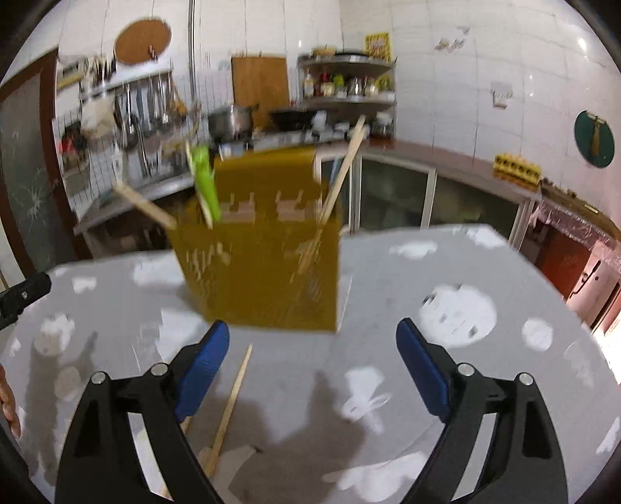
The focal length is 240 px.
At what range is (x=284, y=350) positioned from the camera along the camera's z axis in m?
0.22

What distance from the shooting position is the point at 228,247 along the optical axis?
187 mm

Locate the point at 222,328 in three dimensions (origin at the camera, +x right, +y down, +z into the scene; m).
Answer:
(-0.043, 0.035, 0.106)

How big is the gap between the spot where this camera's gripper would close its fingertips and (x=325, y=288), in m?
0.08

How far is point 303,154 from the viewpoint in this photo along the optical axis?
0.715ft

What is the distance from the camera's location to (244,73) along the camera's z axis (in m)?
1.20

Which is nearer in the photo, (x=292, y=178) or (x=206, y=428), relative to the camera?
(x=206, y=428)

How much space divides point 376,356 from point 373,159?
1285 mm

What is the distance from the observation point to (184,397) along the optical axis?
0.204ft

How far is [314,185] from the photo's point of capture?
0.23 metres

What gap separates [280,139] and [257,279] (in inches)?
43.27

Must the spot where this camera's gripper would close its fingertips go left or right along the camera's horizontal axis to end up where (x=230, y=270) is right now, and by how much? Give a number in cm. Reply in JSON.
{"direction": "left", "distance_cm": 7.2}

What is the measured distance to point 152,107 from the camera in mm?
941

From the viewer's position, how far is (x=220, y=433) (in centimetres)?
14.5

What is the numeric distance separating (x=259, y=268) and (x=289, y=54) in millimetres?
1886

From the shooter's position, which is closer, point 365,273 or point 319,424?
point 319,424

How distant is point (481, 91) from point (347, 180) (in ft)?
3.75

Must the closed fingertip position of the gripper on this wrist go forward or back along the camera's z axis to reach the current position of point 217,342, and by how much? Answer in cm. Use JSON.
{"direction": "back", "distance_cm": 3.2}

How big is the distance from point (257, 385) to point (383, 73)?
2.04 m

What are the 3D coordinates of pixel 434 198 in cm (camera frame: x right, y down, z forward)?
(63.7, -29.2, 109.7)

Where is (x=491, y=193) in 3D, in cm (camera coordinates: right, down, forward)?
(82.1, -28.1, 84.1)

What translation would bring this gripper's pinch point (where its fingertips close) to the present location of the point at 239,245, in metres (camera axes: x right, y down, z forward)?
(-0.059, -0.044, 0.056)

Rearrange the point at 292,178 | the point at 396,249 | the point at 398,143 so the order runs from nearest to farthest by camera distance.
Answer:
the point at 292,178 → the point at 396,249 → the point at 398,143

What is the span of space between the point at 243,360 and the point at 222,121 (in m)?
1.17

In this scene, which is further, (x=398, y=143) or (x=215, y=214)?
(x=398, y=143)

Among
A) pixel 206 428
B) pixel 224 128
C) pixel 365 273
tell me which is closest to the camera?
pixel 206 428

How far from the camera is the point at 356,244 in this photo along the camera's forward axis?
0.37m
